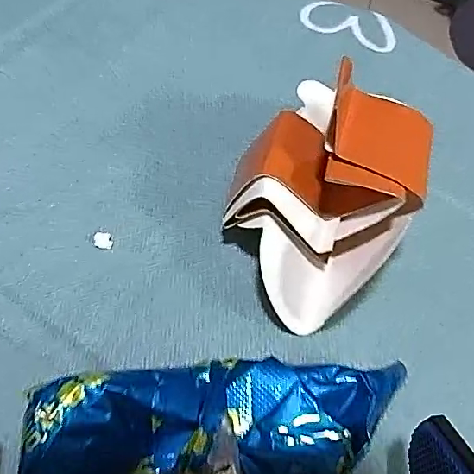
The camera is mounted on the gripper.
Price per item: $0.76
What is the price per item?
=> $0.76
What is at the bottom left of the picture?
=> It is a shiny, crumpled blue wrapper with yellow markings.
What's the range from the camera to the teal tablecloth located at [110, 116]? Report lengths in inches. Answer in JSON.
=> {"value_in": 7}
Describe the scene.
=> A blue-green fabric surface holds a folded orange and white piece resting on a white, dish-like object. A shiny blue wrapper lies in the foreground, and a small white bit sits off to the left. Part of a white heart-like outline shows near the top.
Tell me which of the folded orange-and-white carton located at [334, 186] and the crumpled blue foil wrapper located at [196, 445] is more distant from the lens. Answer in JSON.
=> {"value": "folded orange-and-white carton"}
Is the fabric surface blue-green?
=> Yes, it is.
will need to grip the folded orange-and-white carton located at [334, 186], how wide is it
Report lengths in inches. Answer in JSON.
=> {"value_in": 2}
